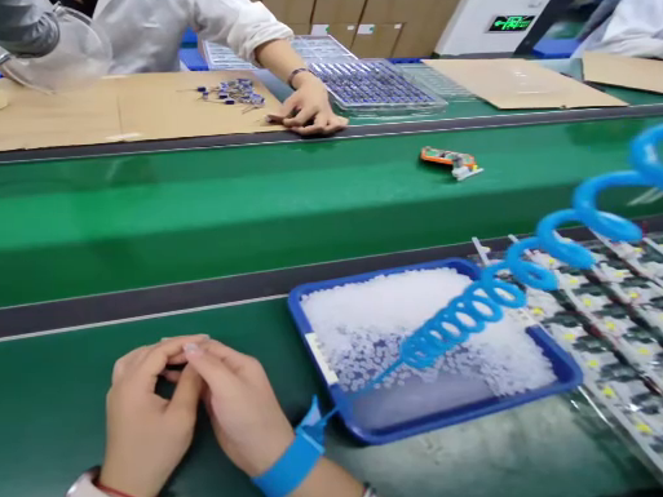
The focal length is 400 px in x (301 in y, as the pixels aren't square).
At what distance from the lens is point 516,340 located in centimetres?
46.1

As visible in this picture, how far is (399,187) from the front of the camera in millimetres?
642

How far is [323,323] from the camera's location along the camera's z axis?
0.421m

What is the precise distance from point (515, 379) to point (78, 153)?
2.115 feet

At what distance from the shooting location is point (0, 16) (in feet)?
1.051

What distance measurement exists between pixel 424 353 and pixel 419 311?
4.9cm

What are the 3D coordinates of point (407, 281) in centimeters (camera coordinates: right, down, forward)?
(7.5, 4.2, 47.0)

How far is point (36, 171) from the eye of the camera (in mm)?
545

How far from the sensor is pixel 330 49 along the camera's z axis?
1395mm

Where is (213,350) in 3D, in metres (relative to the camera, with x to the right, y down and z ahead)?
(-0.097, 0.108, 0.341)

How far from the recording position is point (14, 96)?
0.603m

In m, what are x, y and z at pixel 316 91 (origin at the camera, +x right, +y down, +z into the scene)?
(-0.022, -0.373, 0.684)

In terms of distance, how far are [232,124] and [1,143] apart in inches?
14.67

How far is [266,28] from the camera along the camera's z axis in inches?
27.75

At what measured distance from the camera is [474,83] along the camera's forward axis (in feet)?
3.180
